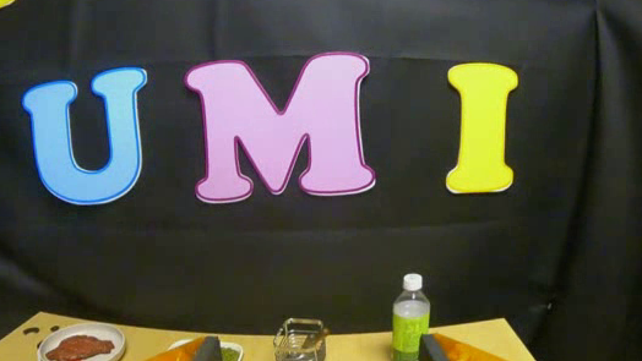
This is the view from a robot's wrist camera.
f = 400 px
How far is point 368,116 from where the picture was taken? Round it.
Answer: 80 centimeters.
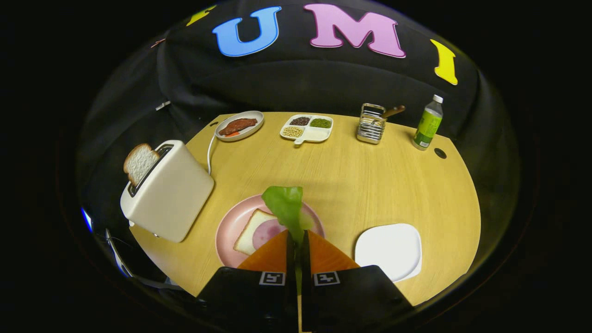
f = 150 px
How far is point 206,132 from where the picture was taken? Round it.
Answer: 61 centimeters.
